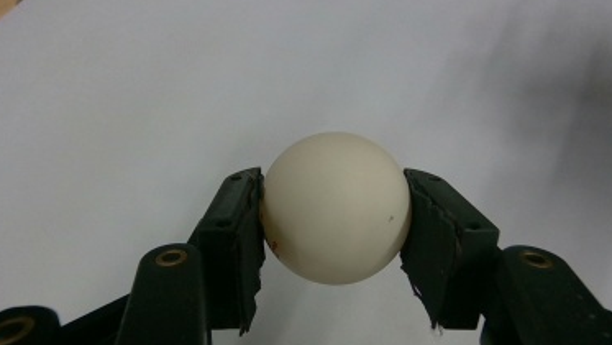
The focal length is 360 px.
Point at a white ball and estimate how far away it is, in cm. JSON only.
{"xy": [335, 199], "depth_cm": 7.2}
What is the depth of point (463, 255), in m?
0.062
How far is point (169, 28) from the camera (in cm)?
25.9
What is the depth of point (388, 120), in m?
0.226
